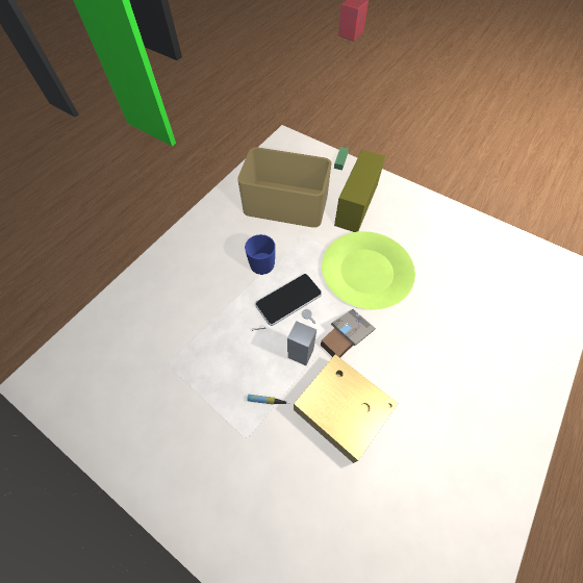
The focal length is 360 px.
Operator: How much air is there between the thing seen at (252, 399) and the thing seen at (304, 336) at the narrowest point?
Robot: 8.9cm
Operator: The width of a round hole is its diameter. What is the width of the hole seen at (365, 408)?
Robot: 1.9cm
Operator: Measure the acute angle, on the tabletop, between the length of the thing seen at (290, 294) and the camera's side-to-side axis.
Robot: 34 degrees
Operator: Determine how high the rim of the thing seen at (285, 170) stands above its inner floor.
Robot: 11.5cm
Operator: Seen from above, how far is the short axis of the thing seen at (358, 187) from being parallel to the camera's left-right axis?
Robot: 23 degrees
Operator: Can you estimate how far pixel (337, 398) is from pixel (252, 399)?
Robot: 18.0cm
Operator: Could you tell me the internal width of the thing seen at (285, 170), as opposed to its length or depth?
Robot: 13.1cm
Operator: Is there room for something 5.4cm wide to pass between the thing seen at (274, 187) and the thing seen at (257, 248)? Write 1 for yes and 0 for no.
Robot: 1
